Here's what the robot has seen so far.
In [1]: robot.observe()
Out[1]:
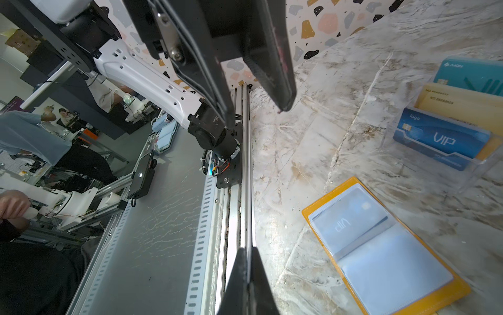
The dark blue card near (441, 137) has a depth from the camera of 0.230 m.
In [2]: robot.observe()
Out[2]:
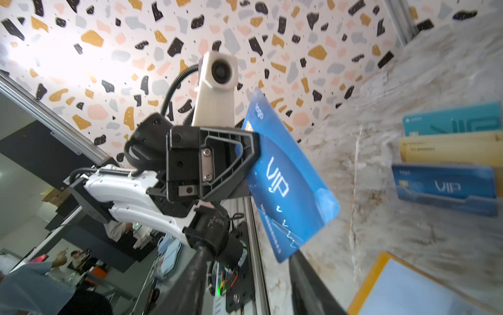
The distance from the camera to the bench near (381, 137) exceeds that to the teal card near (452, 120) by 0.150 m.
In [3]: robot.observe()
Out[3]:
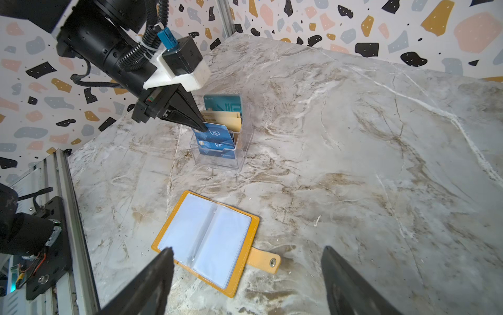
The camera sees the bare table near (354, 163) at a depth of 0.294 m.
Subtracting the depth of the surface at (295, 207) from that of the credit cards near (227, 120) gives 0.063 m.
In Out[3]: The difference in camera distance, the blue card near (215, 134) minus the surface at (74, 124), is -0.215 m.
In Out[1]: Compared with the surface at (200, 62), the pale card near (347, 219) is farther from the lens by 0.177 m.
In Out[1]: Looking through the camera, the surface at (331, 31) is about 0.556 m away.
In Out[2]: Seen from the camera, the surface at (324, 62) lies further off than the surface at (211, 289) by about 0.170 m.
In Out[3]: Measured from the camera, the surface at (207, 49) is 0.727 m away.
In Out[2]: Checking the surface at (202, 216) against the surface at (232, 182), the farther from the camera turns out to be the surface at (202, 216).
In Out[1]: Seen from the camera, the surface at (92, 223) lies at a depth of 0.707 m.
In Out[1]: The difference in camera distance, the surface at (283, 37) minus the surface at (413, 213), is -0.147 m.
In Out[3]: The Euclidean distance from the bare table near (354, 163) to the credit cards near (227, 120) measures 0.234 m.
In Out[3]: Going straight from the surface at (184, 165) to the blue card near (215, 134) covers 0.109 m.
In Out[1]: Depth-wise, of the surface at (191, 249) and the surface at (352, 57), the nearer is the surface at (191, 249).
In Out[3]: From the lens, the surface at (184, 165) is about 0.385 m away.
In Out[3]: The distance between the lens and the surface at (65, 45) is 0.219 m.
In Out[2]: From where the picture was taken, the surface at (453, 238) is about 0.202 m away.
